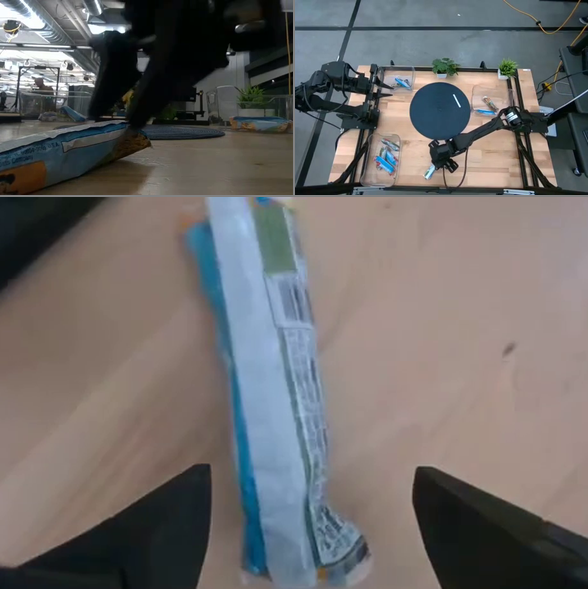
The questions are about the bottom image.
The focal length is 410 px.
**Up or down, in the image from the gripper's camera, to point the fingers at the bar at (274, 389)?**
Up, in the image.

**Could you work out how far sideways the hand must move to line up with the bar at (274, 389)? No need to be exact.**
It's 10 mm left.

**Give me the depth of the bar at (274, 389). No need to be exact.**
About 115 mm from the camera.

